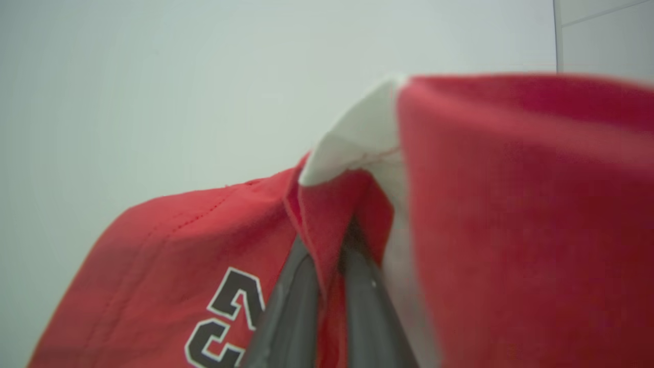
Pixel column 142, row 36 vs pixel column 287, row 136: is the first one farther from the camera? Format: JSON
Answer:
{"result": false}
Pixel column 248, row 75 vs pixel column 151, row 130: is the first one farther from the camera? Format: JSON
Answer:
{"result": true}
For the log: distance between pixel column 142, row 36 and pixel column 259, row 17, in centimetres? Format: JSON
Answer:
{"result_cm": 21.8}
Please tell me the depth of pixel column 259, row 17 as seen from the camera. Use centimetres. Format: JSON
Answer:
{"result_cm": 48.7}
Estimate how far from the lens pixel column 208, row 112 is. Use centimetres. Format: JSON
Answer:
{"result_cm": 46.9}
